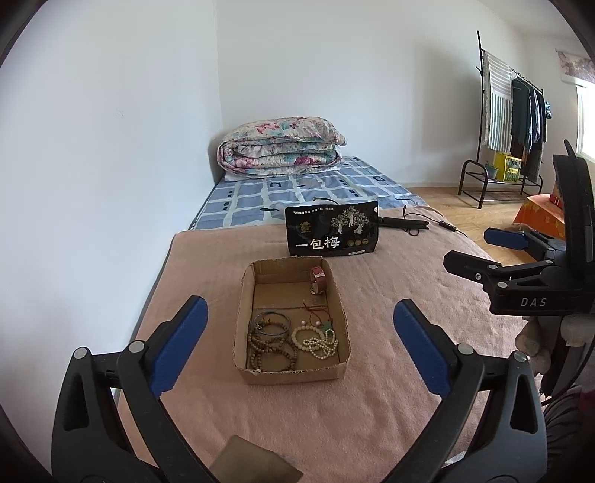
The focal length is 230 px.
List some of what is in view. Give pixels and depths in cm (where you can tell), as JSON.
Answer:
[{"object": "folded floral quilt", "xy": [279, 146], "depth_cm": 123.0}, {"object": "open cardboard box", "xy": [241, 312], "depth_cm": 38.1}, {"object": "black snack bag", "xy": [332, 234], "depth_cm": 57.1}, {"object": "cream pearl strand", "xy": [315, 342]}, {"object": "red-strap watch", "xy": [318, 280], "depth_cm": 44.2}, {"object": "green charm", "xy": [327, 324], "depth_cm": 40.6}]

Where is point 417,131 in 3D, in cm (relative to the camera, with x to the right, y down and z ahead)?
(108.1, -93.2, 172.8)

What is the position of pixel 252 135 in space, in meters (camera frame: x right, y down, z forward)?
(-0.249, -0.538, 1.144)

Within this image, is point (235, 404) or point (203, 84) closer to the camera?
point (235, 404)

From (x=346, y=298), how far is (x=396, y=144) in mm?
1785

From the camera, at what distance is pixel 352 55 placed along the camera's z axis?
1.36 metres

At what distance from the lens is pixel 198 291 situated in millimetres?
493

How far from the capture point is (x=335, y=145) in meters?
1.27

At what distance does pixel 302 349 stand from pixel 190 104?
3.429ft

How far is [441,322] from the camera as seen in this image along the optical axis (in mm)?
378

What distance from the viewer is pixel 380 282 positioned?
499 mm

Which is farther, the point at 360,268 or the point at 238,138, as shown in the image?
the point at 238,138

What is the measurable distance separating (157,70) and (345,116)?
1.47 metres

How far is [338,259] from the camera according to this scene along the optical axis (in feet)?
1.92

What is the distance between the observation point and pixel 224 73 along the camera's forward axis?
1.33 m

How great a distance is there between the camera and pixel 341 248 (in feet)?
1.91

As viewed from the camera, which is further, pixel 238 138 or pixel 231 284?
pixel 238 138

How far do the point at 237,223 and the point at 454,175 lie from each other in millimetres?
2281
